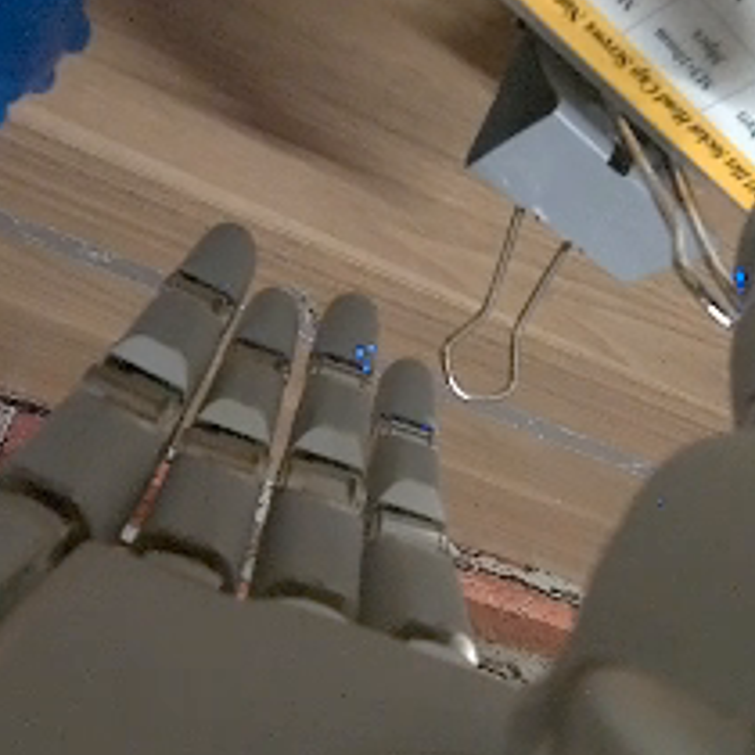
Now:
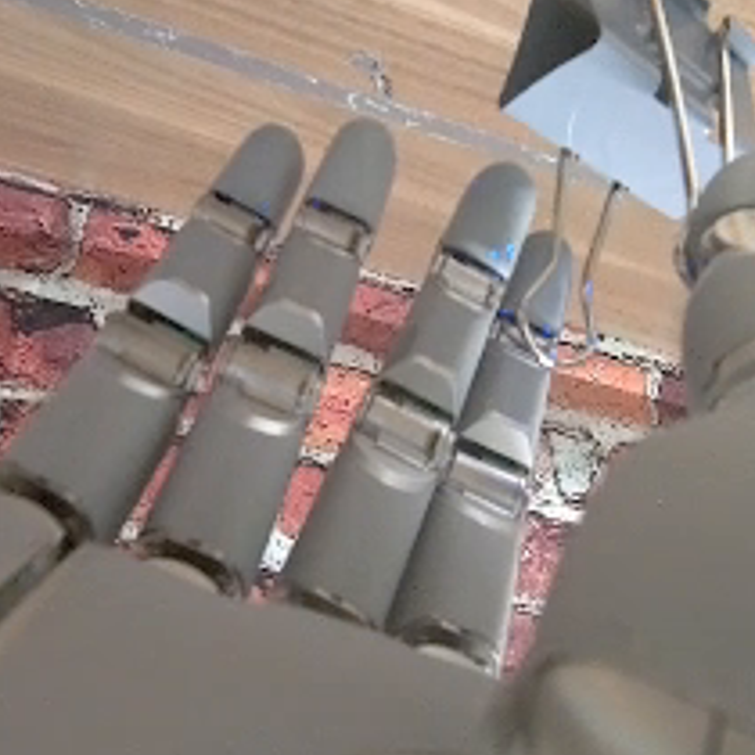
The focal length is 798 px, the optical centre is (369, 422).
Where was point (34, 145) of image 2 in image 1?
out of view
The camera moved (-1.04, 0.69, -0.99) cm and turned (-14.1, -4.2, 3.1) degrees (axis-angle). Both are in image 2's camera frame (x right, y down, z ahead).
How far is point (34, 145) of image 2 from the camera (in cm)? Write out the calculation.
Same point in image 1: out of view, so can't triangulate
Estimated depth ≈ 46.5 cm
